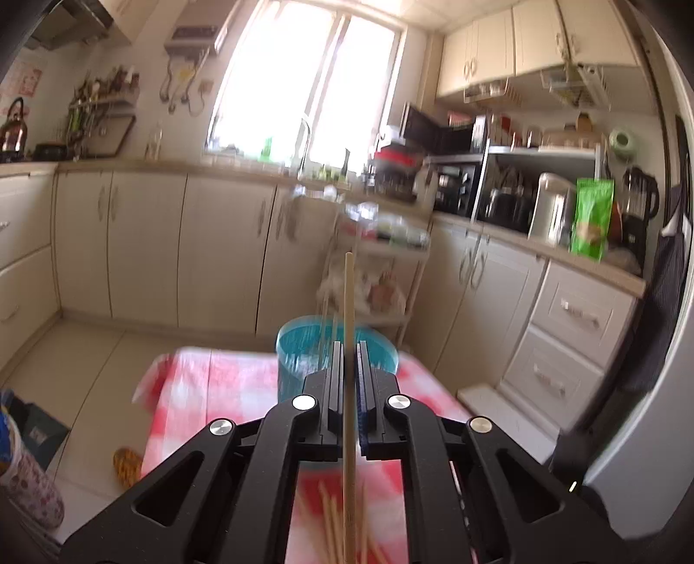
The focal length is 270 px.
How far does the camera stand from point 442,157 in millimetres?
1463

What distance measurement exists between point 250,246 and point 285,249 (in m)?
0.147

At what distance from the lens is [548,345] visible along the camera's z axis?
639 millimetres

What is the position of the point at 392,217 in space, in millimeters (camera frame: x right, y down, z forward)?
(169, -231, 927)

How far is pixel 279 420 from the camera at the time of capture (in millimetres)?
69

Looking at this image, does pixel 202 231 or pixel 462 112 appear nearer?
pixel 202 231

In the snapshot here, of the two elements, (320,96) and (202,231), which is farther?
(320,96)

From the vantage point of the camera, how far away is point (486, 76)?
1023 millimetres

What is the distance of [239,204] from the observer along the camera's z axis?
96.6cm

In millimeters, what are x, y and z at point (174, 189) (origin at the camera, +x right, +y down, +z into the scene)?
(-672, -363, 850)

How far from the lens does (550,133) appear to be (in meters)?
0.822

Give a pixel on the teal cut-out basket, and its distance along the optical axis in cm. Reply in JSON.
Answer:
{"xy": [303, 342], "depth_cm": 31.9}

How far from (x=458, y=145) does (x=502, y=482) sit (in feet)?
5.745

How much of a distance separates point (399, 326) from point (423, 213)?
22.10 inches

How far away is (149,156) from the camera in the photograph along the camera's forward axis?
106.8 centimetres

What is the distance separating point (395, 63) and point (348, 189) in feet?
4.421

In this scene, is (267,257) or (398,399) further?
(267,257)

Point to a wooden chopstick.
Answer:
(348,295)

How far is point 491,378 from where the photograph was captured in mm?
833
